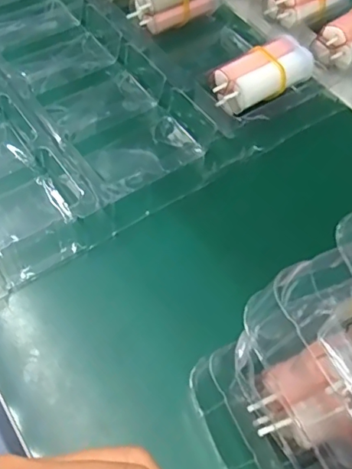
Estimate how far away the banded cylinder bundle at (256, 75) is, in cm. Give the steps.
Edges: (216, 105), (311, 53)
Physical size ≈ 7.2 cm
Size in the image = sqrt((311 - 216)^2 + (105 - 53)^2) = 108 px
Focal length ≈ 500 px
Distance = focal length * physical size / size in the image = 500 * 7.2 / 108 = 33.3 cm
